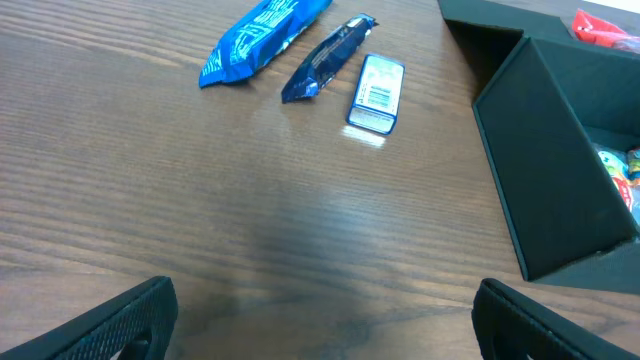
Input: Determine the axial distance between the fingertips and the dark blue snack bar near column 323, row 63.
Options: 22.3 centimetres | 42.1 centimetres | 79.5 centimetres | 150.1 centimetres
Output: 22.3 centimetres
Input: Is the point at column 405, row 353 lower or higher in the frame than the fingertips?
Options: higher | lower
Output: lower
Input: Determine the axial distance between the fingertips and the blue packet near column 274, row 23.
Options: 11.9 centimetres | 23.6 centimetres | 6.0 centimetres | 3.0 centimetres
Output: 23.6 centimetres
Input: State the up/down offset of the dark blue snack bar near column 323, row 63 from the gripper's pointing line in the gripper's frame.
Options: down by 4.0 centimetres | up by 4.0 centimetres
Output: up by 4.0 centimetres
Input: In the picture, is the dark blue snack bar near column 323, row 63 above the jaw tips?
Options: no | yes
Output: yes
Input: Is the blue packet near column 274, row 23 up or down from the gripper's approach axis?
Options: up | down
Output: up
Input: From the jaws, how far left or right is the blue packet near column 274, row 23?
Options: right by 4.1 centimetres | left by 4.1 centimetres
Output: left by 4.1 centimetres
